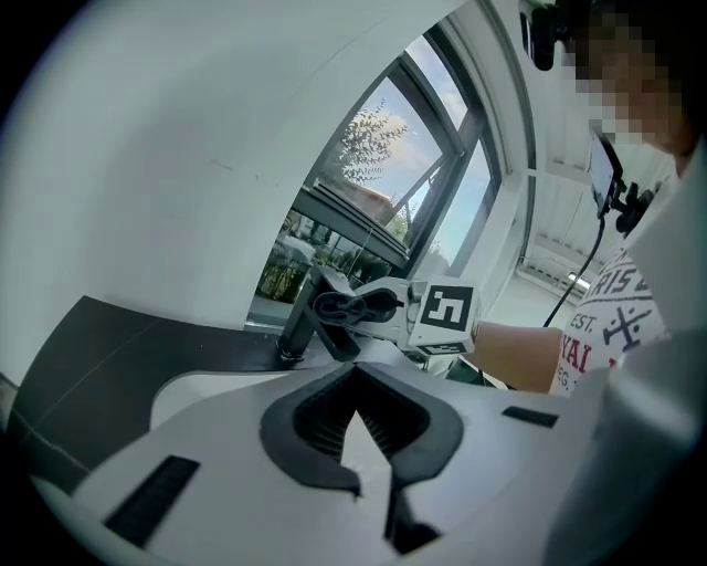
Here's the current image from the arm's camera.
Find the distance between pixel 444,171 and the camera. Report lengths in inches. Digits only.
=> 35
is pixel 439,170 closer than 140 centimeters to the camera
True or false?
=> True
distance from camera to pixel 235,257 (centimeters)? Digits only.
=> 26
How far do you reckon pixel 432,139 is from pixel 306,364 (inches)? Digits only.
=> 50
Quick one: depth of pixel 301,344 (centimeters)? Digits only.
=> 30
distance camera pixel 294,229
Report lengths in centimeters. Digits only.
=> 63
